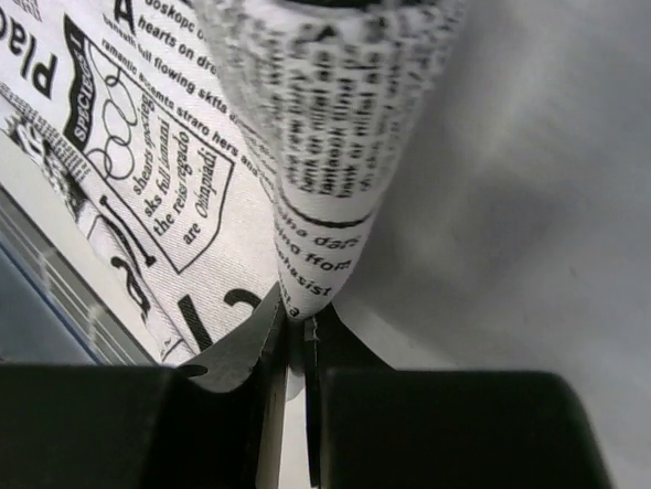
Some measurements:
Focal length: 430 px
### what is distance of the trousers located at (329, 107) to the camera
Roughly 6 centimetres from the viewpoint.

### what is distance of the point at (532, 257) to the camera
Roughly 11 centimetres from the viewpoint.

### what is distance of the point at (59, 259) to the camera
Roughly 34 centimetres from the viewpoint.

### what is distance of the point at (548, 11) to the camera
Roughly 8 centimetres from the viewpoint.

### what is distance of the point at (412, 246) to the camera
Roughly 13 centimetres from the viewpoint.

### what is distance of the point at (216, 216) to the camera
Roughly 15 centimetres from the viewpoint.

